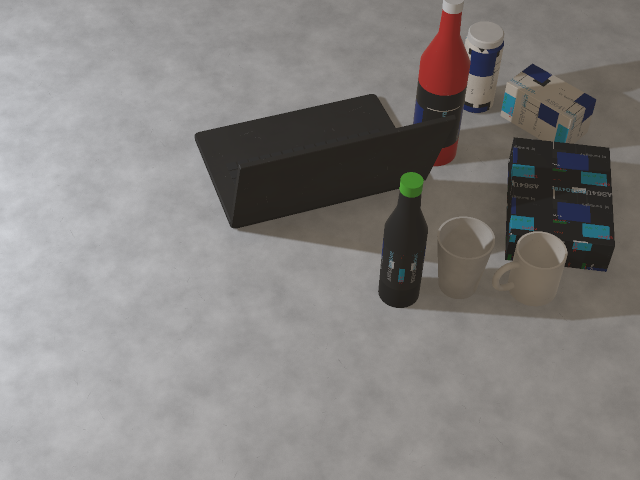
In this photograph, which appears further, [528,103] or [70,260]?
[528,103]

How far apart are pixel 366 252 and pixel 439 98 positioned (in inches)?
10.27

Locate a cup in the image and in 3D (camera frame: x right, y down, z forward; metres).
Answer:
(466,244), at (0.213, 0.007, 1.582)

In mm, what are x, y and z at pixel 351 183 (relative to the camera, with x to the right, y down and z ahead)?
(48, -86, 1648)

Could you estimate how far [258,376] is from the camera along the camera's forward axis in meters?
1.486

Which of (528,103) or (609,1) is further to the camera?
(609,1)

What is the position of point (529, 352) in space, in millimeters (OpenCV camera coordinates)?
(293, 157, 1523)

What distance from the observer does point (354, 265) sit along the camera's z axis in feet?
5.322

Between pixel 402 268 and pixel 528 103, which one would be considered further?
pixel 528 103

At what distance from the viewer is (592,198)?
5.392 feet

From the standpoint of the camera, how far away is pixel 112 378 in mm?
1479

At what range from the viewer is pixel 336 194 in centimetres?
166.9

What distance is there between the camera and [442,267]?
1.546 m

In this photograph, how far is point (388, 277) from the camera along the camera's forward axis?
60.25 inches

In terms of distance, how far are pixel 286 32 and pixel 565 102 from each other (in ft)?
1.758

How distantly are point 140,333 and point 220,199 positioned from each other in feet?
0.892

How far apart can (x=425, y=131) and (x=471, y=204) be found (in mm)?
202

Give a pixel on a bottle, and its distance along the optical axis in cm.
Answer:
(404, 246), 147.0 cm

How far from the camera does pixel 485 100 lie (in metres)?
1.829
